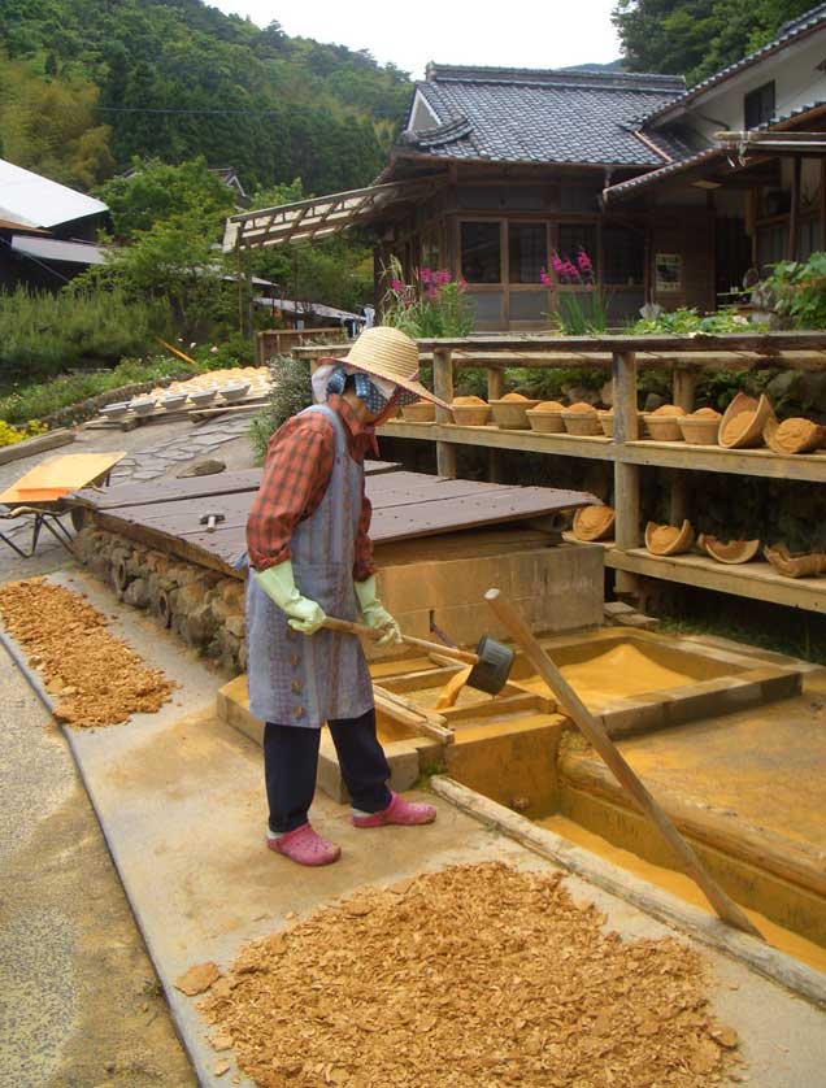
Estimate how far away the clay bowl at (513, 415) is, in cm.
846.1
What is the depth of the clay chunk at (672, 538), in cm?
706.6
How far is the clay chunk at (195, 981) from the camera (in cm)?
296.7
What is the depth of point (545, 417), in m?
7.953
